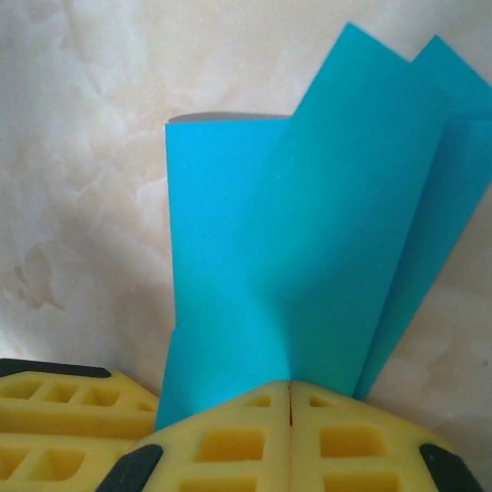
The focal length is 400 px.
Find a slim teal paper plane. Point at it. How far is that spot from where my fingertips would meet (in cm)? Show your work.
Where the fingertips would meet: at (289, 402), depth: about 9.3 cm
Slim teal paper plane: at (297, 210), depth: about 7.9 cm
Forward = object depth - fingertip depth = 7.9 - 9.3 = -1.4 cm
Right of the fingertips: about 0.1 cm
Down from the fingertips: about -4.3 cm
Total distance = sqrt(forward^2 + right^2 + down^2) = sqrt((-1.4)^2 + 0.1^2 + (-4.3)^2) = 4.5 cm
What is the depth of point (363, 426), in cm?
7.1
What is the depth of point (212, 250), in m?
0.098
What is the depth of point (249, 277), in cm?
9.1
